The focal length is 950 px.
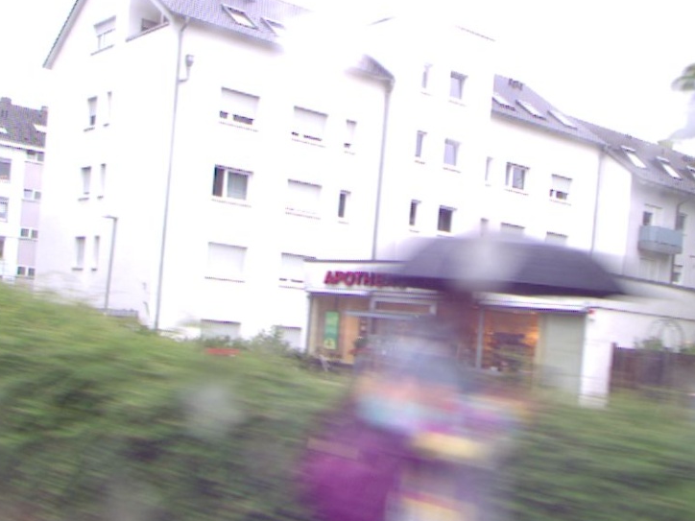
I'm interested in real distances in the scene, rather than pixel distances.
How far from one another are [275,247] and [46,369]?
32842 millimetres

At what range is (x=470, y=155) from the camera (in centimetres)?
4283

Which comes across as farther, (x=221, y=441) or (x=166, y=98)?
(x=166, y=98)

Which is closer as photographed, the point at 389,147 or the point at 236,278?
the point at 236,278

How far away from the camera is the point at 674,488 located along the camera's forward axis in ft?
12.2

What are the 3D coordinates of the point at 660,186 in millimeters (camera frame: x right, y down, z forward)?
(16544, -3727, 49816)

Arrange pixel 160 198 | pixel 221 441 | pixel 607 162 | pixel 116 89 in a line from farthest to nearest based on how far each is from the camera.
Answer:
1. pixel 607 162
2. pixel 116 89
3. pixel 160 198
4. pixel 221 441

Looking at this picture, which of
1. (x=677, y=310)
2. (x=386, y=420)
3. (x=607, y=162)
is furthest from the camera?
(x=607, y=162)

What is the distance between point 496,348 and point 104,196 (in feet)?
124

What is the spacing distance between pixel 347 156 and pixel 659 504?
37.1m

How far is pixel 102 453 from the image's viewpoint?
5.11 m

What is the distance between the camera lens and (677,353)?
24601 mm

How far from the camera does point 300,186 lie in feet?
129

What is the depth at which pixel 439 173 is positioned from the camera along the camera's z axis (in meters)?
41.7

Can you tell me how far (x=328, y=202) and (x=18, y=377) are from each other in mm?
34499

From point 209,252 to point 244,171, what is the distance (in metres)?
3.42

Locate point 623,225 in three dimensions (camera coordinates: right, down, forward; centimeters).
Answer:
(1440, -168, 4909)

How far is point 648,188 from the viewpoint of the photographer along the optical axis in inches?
1964

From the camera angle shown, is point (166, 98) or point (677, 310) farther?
point (166, 98)

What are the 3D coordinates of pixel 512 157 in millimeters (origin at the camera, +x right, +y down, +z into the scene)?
(8034, -4751, 46373)

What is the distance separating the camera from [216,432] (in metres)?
4.70

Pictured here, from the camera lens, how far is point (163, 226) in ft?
116

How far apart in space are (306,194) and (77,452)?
3430cm
